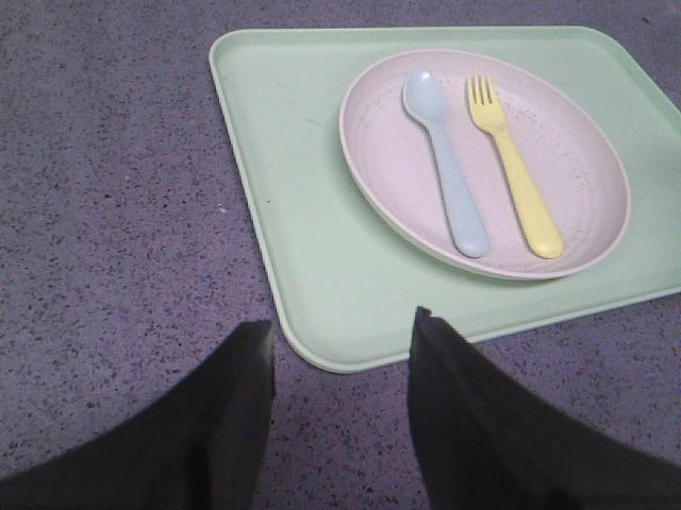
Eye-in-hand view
Let me know the depth of the point at (148, 198). I need it in cm. Leave out the unit.
30.5
Compute the depth of the tray @ (309, 213) in camera coordinates. I need it in cm. Leave out the unit.
32.0
Please report the distance between the lens and the yellow fork @ (516, 186). I need it in cm. Leave out the unit.
35.2
Length of the straight line joining the tray @ (309, 213) and the light blue spoon @ (453, 181) (cm)? Leave out the unit.
9.9
i need the depth for the pale pink plate @ (576, 138)
I need it in cm. Leave out the unit.
38.6
Find the depth of the light blue spoon @ (453, 181). I need it in cm. Leave out the unit.
34.3
From the camera's viewpoint, is the point at (122, 429) closer in than the point at (384, 234)?
yep
